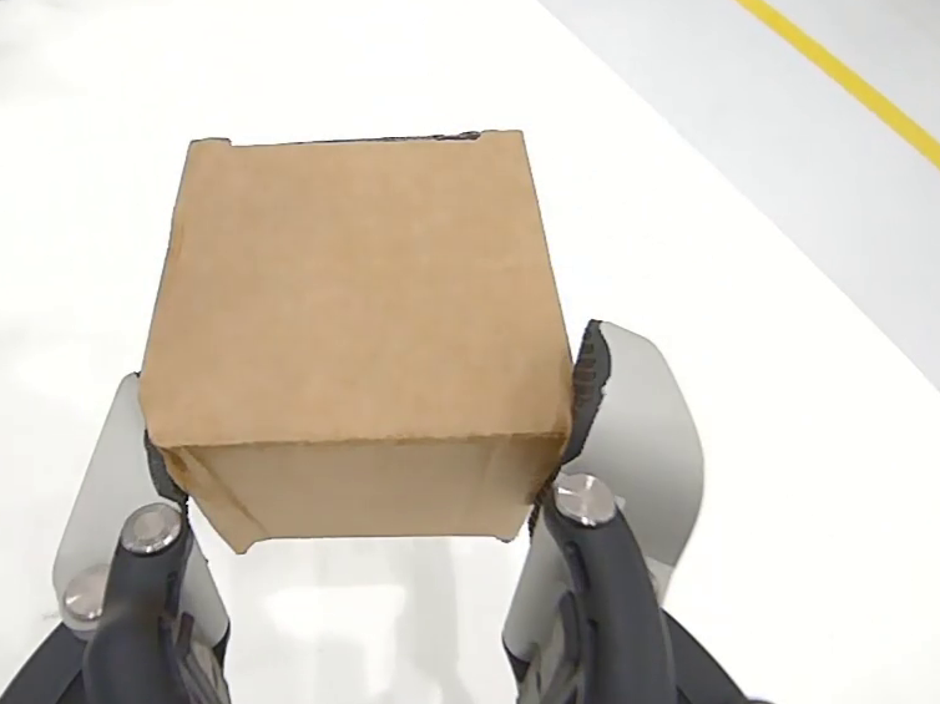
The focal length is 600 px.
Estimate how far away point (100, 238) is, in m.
0.36
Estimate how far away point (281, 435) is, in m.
0.10
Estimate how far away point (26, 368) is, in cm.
31.2
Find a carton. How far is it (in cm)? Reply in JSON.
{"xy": [358, 322], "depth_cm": 10.6}
